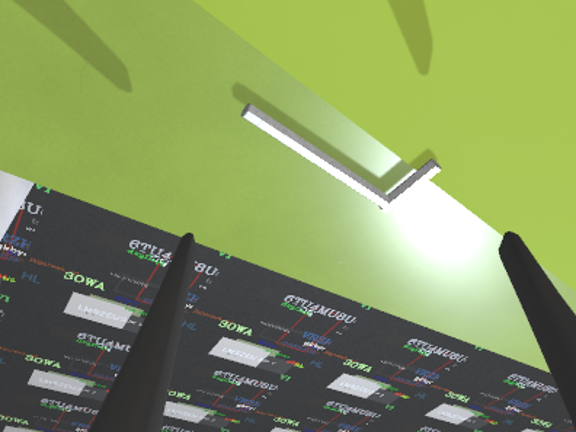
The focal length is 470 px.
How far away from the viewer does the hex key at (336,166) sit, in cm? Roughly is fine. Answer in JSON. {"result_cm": 12}
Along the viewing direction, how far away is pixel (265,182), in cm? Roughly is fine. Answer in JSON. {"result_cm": 12}
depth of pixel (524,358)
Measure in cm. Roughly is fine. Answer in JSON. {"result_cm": 19}
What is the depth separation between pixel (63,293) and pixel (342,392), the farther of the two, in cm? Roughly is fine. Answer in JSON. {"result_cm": 38}
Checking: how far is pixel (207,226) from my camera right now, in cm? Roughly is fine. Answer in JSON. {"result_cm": 13}
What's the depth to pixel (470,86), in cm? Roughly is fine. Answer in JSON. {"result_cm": 11}
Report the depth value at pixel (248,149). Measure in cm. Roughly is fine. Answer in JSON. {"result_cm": 12}
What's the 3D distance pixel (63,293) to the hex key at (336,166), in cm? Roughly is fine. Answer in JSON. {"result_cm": 117}
